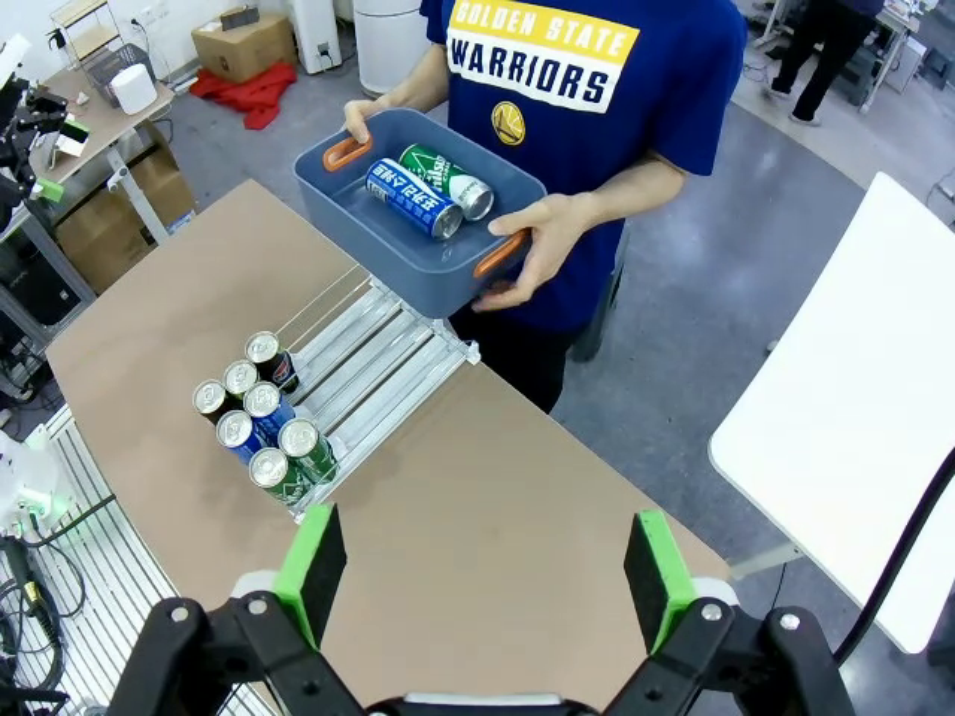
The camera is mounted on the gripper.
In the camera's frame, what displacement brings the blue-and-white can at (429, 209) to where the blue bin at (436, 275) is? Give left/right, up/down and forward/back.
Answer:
Right by 1.5 cm; down by 9.3 cm; back by 6.8 cm.
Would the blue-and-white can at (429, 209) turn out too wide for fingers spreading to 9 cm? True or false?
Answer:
False.
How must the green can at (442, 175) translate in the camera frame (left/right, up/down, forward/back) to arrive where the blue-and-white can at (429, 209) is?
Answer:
Left by 1.3 cm; down by 5.7 cm; back by 3.4 cm.
